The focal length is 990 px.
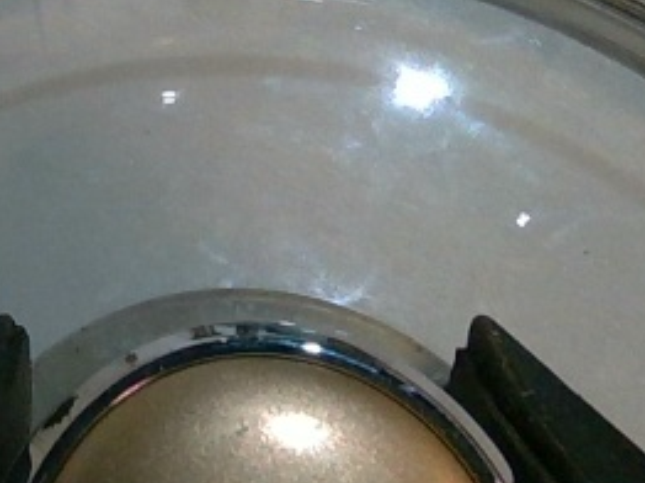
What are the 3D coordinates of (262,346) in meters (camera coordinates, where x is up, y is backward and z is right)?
(-0.009, -0.086, -0.005)

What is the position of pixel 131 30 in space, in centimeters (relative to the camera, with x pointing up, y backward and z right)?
(4.1, -18.6, -3.7)

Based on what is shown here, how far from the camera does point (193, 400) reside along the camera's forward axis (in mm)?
83

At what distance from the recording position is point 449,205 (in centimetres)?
18.6

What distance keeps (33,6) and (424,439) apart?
0.128m

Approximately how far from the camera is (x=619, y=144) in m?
0.189

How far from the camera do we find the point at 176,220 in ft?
0.605

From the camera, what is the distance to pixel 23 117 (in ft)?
0.600

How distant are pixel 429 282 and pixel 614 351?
0.032 meters

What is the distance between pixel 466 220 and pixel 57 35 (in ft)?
0.276

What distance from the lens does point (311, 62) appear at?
0.623ft

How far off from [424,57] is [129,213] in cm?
6.3

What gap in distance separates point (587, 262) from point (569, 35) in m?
0.042

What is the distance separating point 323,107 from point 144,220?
41 mm

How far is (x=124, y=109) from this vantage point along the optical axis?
7.34 inches

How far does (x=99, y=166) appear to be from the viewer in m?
0.184

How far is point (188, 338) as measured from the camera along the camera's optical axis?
0.280 feet

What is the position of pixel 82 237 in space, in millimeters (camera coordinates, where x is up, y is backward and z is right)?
(1, -181, -45)
